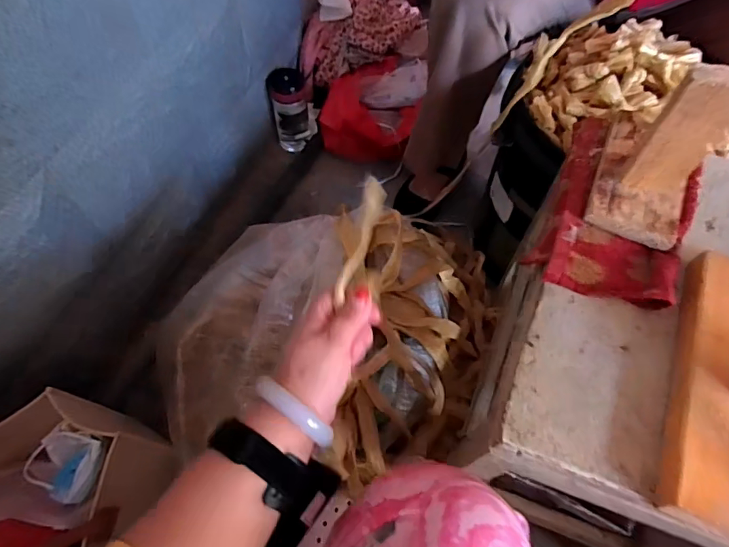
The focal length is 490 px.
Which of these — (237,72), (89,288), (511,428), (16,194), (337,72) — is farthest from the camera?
(337,72)

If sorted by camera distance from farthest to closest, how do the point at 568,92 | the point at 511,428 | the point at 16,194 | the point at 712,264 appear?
the point at 568,92
the point at 16,194
the point at 712,264
the point at 511,428

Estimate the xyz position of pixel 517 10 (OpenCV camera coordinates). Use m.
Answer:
(0.206, -0.353, 0.651)

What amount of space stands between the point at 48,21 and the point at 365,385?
0.54 m

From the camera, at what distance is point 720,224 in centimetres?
45.5

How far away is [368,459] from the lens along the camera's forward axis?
25.32 inches

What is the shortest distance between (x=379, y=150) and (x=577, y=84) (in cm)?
44.7

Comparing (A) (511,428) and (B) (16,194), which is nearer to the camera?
(A) (511,428)

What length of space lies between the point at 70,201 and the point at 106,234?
92mm

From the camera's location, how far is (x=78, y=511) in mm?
556

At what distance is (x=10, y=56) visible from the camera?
45.9cm

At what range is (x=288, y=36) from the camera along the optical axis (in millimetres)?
947

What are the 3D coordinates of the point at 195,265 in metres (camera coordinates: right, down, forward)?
(-0.323, -0.016, 0.931)

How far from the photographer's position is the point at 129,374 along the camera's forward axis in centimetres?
81.5

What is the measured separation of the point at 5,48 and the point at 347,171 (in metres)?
0.65

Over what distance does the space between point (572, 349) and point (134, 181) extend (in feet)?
2.00

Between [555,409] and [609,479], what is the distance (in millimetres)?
55

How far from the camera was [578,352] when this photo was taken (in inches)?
15.10

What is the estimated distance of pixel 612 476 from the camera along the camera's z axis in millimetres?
334

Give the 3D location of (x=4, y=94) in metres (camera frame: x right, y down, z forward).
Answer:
(-0.345, -0.172, 0.466)

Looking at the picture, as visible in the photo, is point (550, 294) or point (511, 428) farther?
point (550, 294)

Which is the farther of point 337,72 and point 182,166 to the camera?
point 337,72

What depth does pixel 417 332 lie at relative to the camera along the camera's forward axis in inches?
27.54
